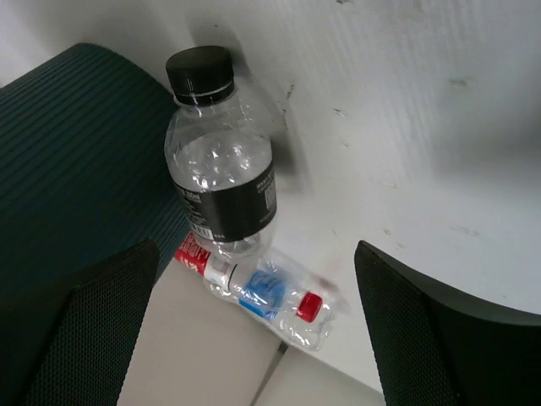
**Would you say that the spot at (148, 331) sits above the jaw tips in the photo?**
No.

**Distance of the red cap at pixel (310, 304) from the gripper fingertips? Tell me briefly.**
24.1cm from the fingertips.

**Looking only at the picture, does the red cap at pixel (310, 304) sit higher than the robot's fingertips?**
No.

